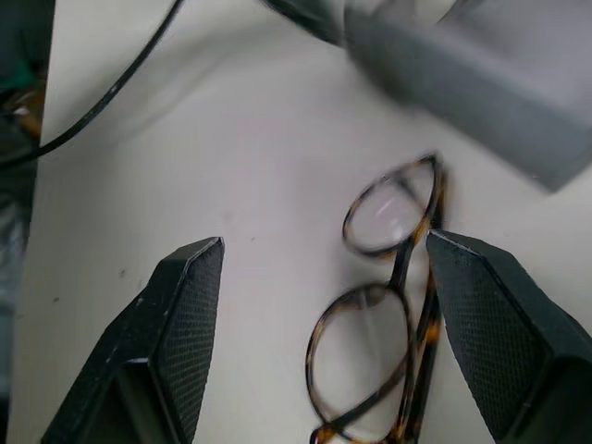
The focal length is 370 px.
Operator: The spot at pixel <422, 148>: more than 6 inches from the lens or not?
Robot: yes
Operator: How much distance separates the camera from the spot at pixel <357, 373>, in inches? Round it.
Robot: 5 inches
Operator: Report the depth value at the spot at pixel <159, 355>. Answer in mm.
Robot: 59 millimeters
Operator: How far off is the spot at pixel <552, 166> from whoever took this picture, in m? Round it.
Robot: 0.15 meters
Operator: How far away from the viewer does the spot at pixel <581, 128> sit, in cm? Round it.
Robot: 13 centimeters
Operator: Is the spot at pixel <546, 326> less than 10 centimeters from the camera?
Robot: yes
